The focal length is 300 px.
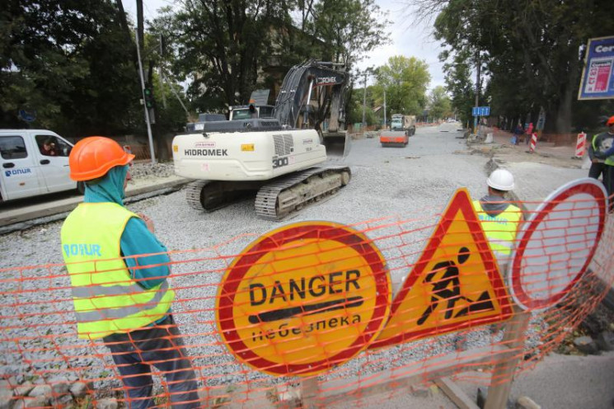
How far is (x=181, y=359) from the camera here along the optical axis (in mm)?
1781

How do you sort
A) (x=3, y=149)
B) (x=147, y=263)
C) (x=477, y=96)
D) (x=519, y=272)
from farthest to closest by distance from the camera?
1. (x=477, y=96)
2. (x=3, y=149)
3. (x=147, y=263)
4. (x=519, y=272)

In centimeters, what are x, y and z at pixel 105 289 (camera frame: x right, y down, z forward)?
(-104, 44, 155)

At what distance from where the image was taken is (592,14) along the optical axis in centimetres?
1326

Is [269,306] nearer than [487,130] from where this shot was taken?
Yes

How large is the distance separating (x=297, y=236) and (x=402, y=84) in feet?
199

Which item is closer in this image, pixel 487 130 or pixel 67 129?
pixel 67 129

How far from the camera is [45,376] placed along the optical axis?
250 cm

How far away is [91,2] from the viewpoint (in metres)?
11.9

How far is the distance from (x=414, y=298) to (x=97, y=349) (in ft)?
10.1

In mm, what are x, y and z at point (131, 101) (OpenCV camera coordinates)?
(-9221, -5390, 15820)

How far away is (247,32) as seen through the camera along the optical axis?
53.9ft

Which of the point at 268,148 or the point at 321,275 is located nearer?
the point at 321,275

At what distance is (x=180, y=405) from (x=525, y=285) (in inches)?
76.6

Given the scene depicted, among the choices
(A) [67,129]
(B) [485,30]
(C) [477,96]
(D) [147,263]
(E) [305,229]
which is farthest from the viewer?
(C) [477,96]

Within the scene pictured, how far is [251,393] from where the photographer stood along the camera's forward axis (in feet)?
6.65

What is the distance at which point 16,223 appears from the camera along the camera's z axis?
618cm

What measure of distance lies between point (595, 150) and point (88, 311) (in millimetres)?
7184

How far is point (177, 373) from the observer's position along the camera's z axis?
1792 millimetres

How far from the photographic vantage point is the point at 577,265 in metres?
1.55

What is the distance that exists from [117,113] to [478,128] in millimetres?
30724

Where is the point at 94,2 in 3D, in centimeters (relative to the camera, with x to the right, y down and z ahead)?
(-851, -809, 1205)

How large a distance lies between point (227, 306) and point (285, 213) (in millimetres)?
5062
